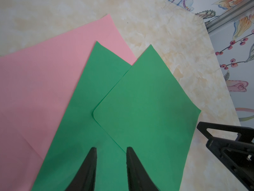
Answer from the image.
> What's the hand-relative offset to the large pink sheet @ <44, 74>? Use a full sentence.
The TCP reaches the large pink sheet @ <44, 74> after a tool-frame translation of 7.8 centimetres to the left, 5.1 centimetres up and 5.5 centimetres forward.
